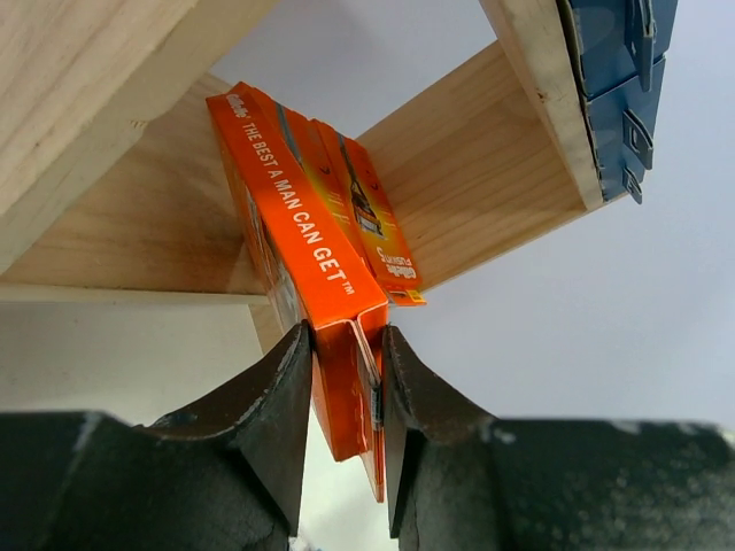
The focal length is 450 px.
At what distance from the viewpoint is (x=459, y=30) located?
61.0 centimetres

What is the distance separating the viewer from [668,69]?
25.87 inches

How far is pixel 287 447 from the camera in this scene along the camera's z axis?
94mm

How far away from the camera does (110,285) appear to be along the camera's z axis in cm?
21.2

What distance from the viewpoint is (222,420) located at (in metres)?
0.07

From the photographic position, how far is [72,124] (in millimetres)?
120

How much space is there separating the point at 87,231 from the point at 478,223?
0.35 meters

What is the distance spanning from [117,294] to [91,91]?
126 millimetres

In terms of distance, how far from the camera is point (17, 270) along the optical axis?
0.18 m

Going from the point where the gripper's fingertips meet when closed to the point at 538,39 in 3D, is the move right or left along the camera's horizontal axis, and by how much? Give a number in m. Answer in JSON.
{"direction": "right", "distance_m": 0.062}

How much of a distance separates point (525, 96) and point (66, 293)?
41.5 centimetres

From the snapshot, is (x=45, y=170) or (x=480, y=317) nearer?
(x=45, y=170)

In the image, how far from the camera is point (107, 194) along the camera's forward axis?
9.16 inches

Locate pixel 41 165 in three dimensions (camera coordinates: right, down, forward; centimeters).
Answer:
(-9.2, -3.3, 12.8)

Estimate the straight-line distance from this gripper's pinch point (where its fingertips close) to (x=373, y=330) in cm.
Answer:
1.1

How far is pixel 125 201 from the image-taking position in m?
0.24

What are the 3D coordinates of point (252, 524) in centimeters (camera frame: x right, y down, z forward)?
(-1.7, 3.7, 6.8)

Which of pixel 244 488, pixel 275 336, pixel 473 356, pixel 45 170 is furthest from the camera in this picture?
pixel 473 356

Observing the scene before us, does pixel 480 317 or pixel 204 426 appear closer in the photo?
pixel 204 426

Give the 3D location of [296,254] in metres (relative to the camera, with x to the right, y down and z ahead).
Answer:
(-0.024, -0.009, 0.157)

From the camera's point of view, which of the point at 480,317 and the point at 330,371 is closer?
the point at 330,371

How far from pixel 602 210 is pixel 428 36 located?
373 millimetres

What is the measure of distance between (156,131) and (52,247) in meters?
0.12

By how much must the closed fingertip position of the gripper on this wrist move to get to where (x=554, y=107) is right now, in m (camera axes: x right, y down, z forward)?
(0.089, -0.094, 0.050)

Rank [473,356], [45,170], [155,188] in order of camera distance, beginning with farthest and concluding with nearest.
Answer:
1. [473,356]
2. [155,188]
3. [45,170]

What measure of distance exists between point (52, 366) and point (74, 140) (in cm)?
33.2

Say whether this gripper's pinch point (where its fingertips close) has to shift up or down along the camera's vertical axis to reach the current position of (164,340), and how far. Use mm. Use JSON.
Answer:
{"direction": "down", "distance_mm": 46}
